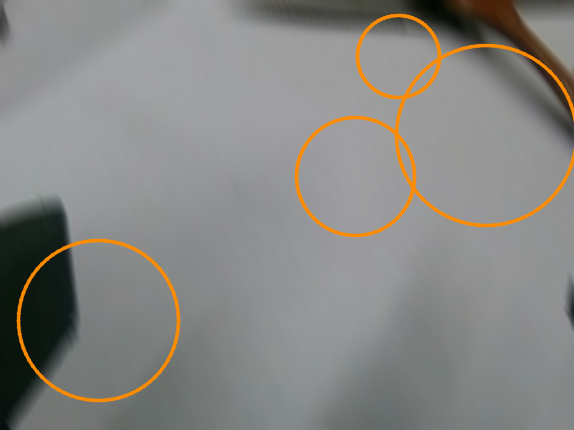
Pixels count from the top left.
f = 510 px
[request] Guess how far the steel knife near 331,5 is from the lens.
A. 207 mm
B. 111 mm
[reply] A.
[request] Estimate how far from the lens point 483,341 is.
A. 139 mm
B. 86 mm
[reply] A.
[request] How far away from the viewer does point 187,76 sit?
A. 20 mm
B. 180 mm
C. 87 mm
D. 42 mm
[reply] B.
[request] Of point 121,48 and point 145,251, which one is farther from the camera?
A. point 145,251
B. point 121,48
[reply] B.
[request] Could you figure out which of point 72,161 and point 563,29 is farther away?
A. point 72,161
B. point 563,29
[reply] B.
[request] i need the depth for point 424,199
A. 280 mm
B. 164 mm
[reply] B.
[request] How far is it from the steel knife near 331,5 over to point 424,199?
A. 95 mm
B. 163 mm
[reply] A.
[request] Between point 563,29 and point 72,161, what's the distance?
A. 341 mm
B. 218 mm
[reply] B.
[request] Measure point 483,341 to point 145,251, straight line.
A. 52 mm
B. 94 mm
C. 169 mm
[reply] B.
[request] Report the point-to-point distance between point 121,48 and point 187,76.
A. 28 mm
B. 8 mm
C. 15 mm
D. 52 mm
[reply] A.
